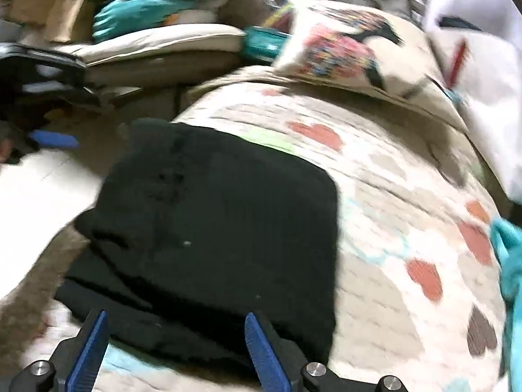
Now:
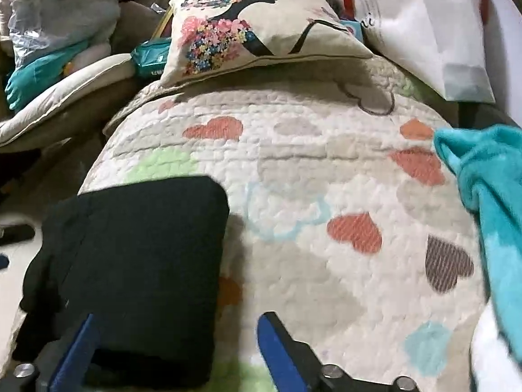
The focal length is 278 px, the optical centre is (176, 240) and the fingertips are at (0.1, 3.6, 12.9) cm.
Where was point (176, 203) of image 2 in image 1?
[296, 182]
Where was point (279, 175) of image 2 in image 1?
[371, 201]
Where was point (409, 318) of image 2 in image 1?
[450, 369]
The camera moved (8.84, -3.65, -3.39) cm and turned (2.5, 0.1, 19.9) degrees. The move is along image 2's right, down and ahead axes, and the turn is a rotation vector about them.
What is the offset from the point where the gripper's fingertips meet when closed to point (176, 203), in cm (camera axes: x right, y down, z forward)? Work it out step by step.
In image 1: (296, 182)
Lens distortion: too large to triangulate
Estimated depth ≈ 23.9 cm
Right of the camera = (x - centre x) · depth / focal length = (176 - 176) · 23.9 / 278 = 0.0 cm
Down from the camera = (y - centre y) · depth / focal length = (203 - 240) · 23.9 / 278 = -3.2 cm
From the fingertips = (right, down, depth) - fingertips = (0.0, -3.2, 23.9) - (0.1, 3.6, 12.9) = (-0.1, -6.8, 11.0) cm
Would the fingertips close on that exact spot? no
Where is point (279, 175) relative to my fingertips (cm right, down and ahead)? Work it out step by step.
In image 1: (371, 201)
Lens distortion: too large to triangulate
Estimated depth ≈ 31.9 cm
Right of the camera ≈ 12.6 cm
Down from the camera ≈ -8.0 cm
From the fingertips = (right, down, depth) - fingertips = (12.6, -8.0, 31.9) - (0.1, 3.6, 12.9) = (12.5, -11.6, 19.0) cm
Would the fingertips close on that exact spot? no
